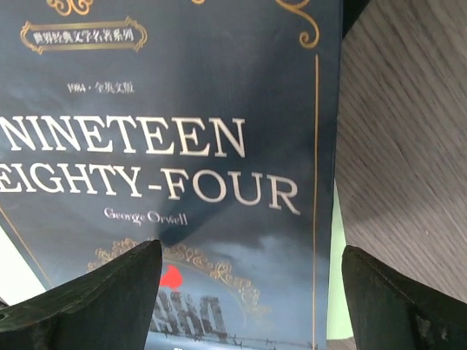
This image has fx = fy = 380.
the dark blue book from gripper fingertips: 6.6 cm
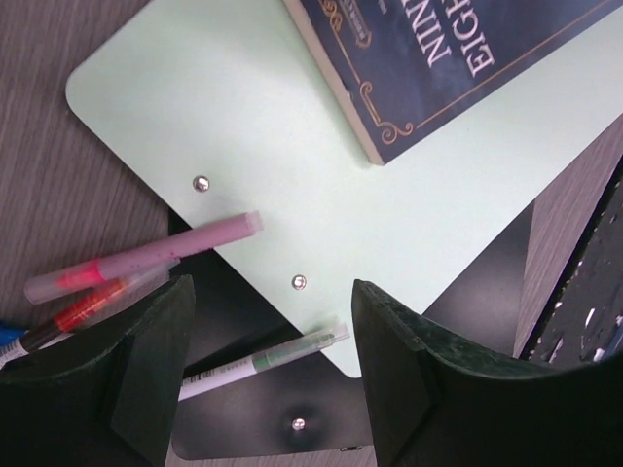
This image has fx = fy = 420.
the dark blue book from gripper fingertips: 13.7 cm
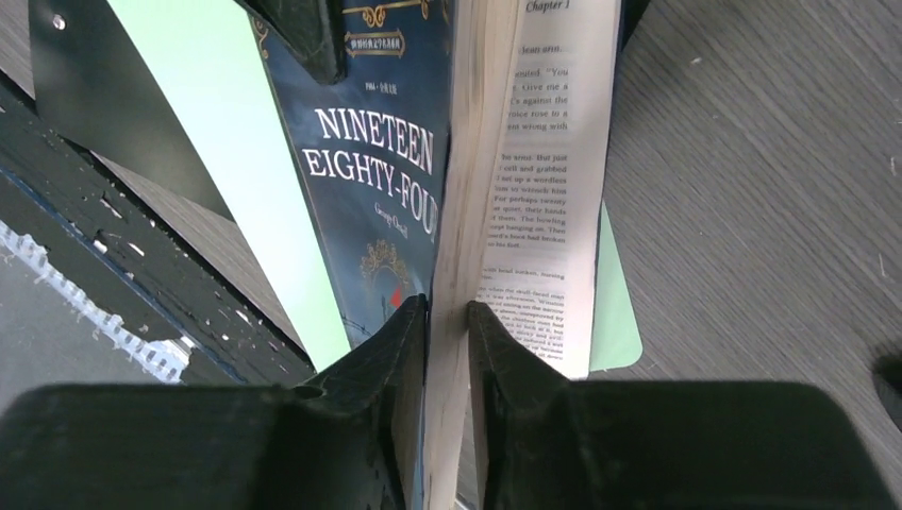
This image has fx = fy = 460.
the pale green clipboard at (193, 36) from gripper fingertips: 21.7 cm
